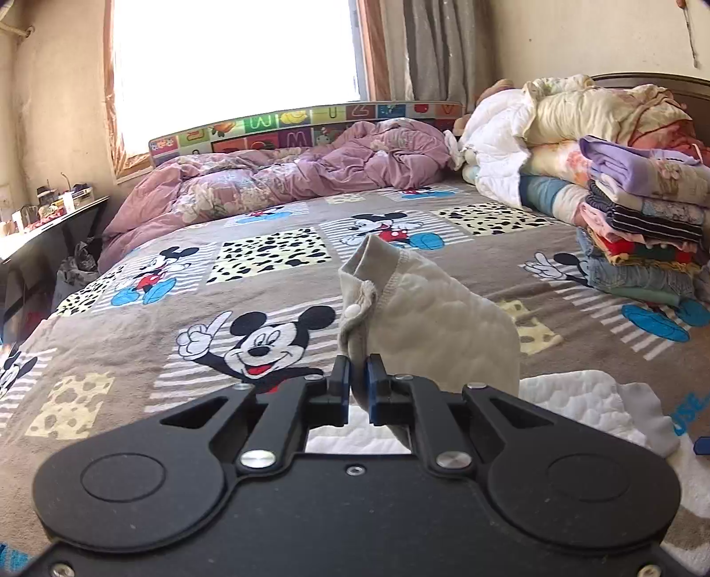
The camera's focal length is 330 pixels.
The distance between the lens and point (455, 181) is 140.2 centimeters.
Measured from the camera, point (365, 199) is 119.6 centimeters away.
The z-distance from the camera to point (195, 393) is 34.3 centimeters.
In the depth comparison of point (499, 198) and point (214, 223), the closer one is point (499, 198).
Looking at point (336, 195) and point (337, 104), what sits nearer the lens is point (336, 195).
